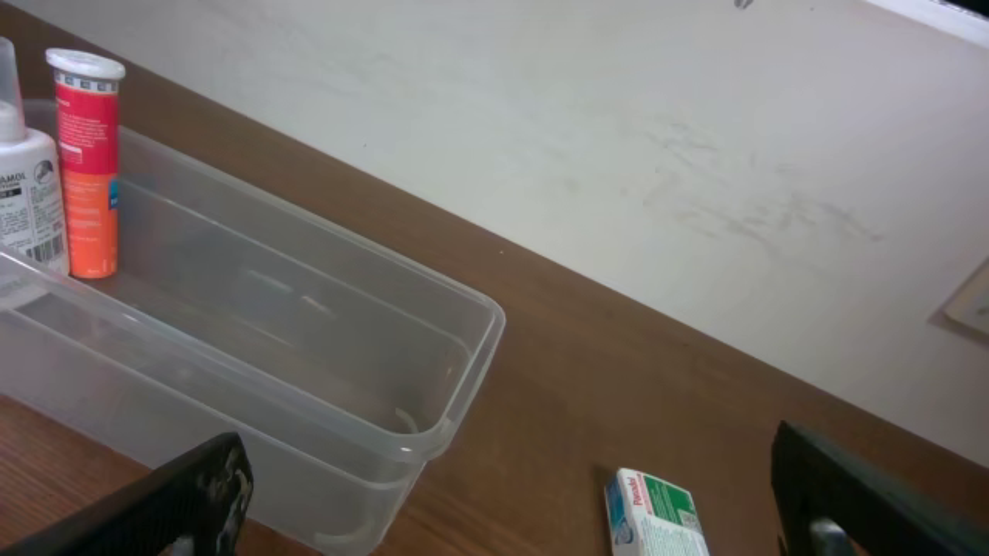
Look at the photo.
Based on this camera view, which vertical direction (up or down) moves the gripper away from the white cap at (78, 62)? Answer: down
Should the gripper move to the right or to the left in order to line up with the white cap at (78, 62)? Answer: left
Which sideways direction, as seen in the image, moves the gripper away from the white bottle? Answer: right
